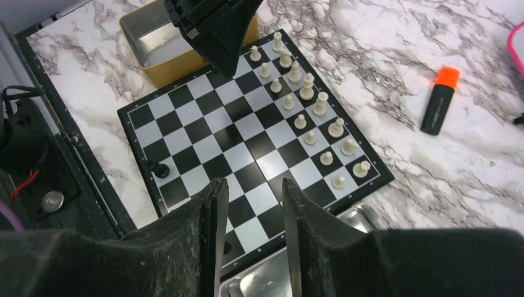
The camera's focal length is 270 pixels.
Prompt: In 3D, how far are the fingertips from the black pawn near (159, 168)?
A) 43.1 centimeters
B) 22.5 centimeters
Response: B

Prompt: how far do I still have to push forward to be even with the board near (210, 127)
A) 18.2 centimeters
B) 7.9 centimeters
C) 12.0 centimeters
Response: A

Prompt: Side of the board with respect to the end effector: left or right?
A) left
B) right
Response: A

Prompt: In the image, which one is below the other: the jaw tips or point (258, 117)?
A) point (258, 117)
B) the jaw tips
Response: B

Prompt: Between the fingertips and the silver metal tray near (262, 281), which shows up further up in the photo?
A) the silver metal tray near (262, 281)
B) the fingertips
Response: B

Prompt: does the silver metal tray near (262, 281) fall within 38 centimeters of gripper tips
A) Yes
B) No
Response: A

